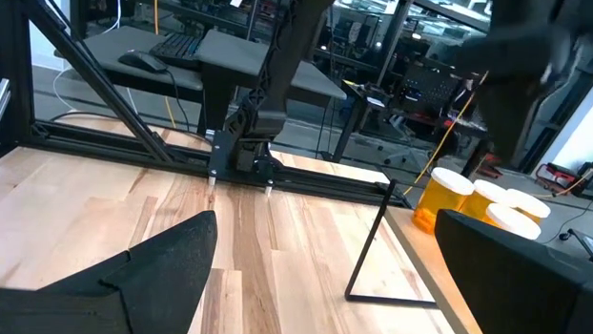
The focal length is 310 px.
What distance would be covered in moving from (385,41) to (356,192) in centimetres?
323.0

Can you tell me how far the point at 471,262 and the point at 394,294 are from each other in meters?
0.41

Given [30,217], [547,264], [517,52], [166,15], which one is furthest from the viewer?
[166,15]

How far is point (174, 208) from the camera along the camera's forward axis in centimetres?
47.0

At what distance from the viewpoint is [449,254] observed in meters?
0.10

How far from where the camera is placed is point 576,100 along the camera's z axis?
390.6 cm

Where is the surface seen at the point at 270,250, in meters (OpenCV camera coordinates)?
(-0.038, 0.122, 0.452)

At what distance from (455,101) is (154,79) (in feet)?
6.89

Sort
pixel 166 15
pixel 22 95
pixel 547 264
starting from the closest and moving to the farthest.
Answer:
pixel 547 264
pixel 22 95
pixel 166 15

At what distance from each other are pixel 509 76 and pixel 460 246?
220mm

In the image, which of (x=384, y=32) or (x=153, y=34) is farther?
(x=384, y=32)

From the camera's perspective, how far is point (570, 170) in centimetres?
402.9

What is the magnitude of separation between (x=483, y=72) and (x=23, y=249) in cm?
49.1

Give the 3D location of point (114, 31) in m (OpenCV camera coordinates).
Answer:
(-0.639, -0.475, 1.089)

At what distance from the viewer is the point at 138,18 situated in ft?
10.06

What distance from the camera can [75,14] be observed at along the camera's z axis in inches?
118.30

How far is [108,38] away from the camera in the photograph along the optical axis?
3.232ft

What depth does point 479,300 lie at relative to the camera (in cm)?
8.4

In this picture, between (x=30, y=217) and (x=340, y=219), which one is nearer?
(x=30, y=217)

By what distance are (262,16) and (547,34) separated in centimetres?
314.0

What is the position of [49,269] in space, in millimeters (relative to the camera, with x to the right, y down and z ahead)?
(-260, 108, 324)

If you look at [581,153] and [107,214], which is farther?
[581,153]

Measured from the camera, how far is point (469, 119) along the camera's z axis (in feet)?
8.54
